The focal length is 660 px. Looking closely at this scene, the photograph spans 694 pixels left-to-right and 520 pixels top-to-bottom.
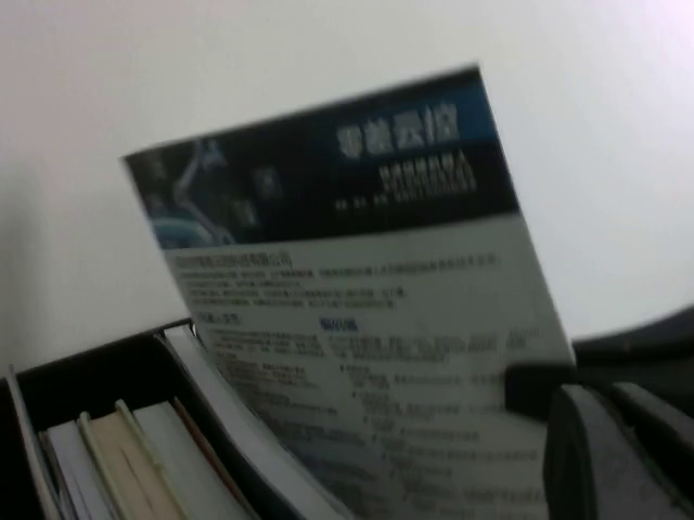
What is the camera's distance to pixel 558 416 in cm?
10.9

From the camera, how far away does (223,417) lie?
30.3cm

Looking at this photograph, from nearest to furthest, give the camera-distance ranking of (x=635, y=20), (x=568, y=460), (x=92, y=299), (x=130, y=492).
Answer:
(x=568, y=460), (x=130, y=492), (x=92, y=299), (x=635, y=20)

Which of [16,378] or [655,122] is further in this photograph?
[655,122]

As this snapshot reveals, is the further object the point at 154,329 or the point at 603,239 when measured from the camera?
the point at 603,239

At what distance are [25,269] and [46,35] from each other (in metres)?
0.122

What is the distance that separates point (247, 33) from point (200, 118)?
5.6 cm

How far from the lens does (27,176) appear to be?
0.345 meters

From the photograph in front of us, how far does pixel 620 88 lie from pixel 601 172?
0.219ft

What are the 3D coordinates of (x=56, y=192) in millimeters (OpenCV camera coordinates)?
(-156, -40, 355)

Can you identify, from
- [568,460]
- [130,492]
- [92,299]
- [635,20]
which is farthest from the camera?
[635,20]

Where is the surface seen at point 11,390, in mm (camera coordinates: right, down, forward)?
(-168, 62, 332)

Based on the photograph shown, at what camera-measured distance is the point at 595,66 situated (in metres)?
0.507

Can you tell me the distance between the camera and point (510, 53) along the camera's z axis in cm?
48.3

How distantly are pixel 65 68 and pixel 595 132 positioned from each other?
37.7 cm

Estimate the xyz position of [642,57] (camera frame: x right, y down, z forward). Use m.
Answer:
(0.232, -0.166, 0.528)

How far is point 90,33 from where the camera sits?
34.0 cm

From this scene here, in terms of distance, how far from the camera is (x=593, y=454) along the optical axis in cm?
8.9

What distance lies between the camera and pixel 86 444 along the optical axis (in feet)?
1.063

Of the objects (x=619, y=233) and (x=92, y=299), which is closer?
(x=92, y=299)

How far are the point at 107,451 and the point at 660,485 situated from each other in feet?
0.942

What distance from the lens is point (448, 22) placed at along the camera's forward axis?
0.451 m

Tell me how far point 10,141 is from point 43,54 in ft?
0.153
